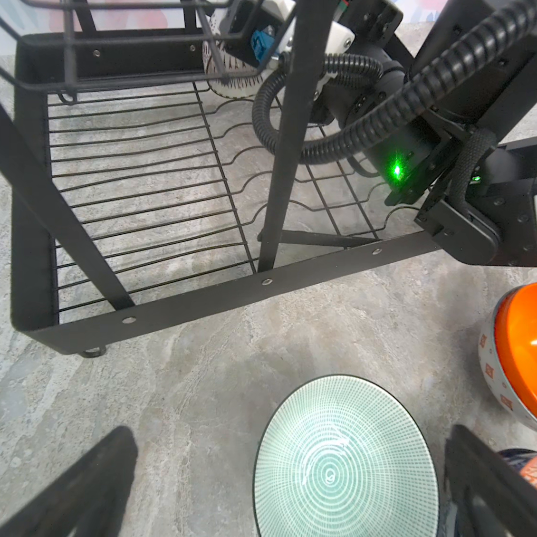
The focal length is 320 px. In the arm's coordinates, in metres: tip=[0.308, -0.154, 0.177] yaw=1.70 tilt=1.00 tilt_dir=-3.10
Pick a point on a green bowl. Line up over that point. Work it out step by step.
Green bowl: pixel (343, 468)
Spot straight below the gripper: (261, 452)
Error right in the image ≈ 0.062 m
Error up in the image ≈ -0.009 m
Image right, in the arm's axes = (cos(yaw), sin(yaw)) = (cos(1.70), sin(1.70)) = (-0.129, 0.992)
Image up, in the arm's axes = (-sin(yaw), cos(yaw)) = (-0.992, -0.129)
Move = error right × image right + error up × image up = 0.062 × (-0.129, 0.992) + (-0.009) × (-0.992, -0.129) = (0.001, 0.063) m
New position = tip + move = (0.308, -0.154) + (0.001, 0.063) = (0.309, -0.091) m
Distance to move = √(0.001² + 0.063²) = 0.063 m
Lined up before the move (within 0.02 m)? 0.063 ≥ 0.02, so no
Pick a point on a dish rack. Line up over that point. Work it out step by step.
Dish rack: pixel (169, 225)
Spot straight below the gripper: (261, 452)
Error right in the image ≈ -0.092 m
Error up in the image ≈ 0.179 m
Image right, in the arm's axes = (cos(yaw), sin(yaw)) = (cos(1.70), sin(1.70)) = (-0.129, 0.992)
Image up, in the arm's axes = (-sin(yaw), cos(yaw)) = (-0.992, -0.129)
Move = error right × image right + error up × image up = -0.092 × (-0.129, 0.992) + 0.179 × (-0.992, -0.129) = (-0.166, -0.114) m
New position = tip + move = (0.308, -0.154) + (-0.166, -0.114) = (0.142, -0.268) m
Distance to move = √((-0.166)² + (-0.114)²) = 0.201 m
Lined up before the move (within 0.02 m)? 0.201 ≥ 0.02, so no
